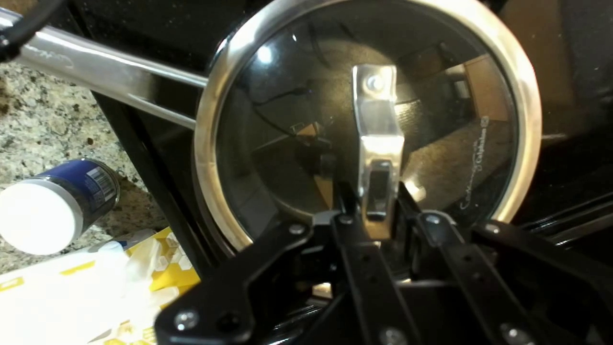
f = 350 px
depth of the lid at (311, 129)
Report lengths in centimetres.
Approximately 18.7 cm
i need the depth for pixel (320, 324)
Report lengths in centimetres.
Approximately 8.3 cm
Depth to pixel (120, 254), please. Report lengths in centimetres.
Approximately 32.8 cm
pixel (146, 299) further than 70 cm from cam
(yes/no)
No
